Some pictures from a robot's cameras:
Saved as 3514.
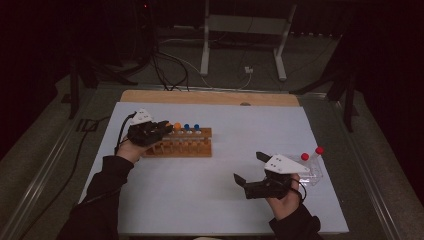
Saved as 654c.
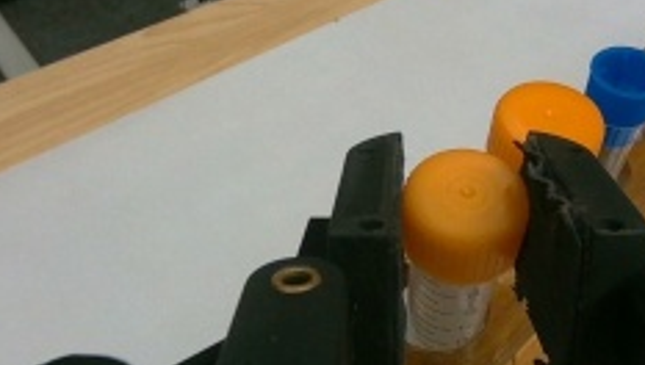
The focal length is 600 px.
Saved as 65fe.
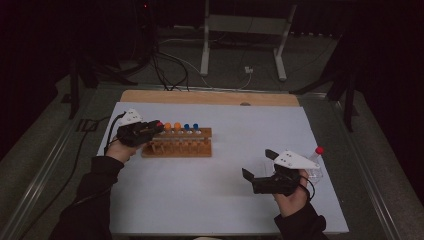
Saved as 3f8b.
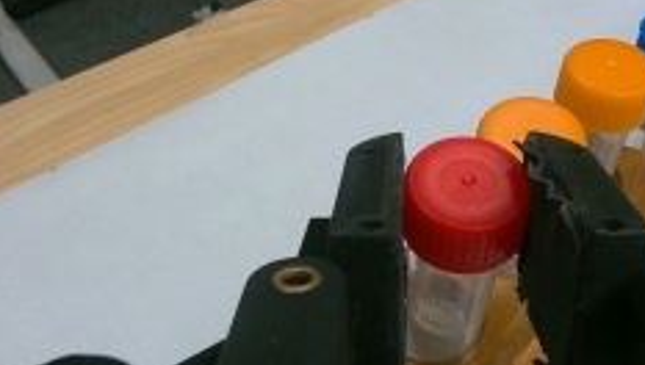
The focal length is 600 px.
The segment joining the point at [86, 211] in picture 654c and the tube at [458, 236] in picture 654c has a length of 21.6 centimetres.
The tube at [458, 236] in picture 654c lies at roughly 8.6 centimetres from the camera.
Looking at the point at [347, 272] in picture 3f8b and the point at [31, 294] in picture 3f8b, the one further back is the point at [31, 294] in picture 3f8b.
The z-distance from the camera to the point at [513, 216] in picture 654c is 8.8 centimetres.
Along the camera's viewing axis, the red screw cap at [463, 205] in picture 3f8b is 9.0 centimetres out.
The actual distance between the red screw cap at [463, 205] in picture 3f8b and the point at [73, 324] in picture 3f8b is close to 19.4 centimetres.
